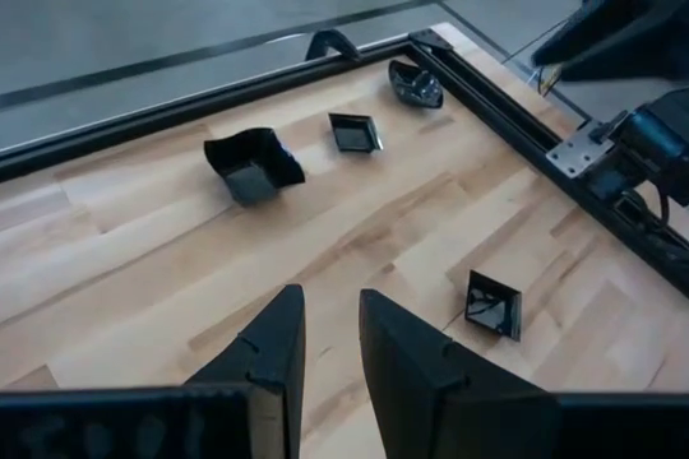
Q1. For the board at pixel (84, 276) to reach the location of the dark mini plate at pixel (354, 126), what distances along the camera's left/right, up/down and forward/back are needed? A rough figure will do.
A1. right 10 in, up 7 in and forward 7 in

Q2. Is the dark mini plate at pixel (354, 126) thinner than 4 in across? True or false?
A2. true

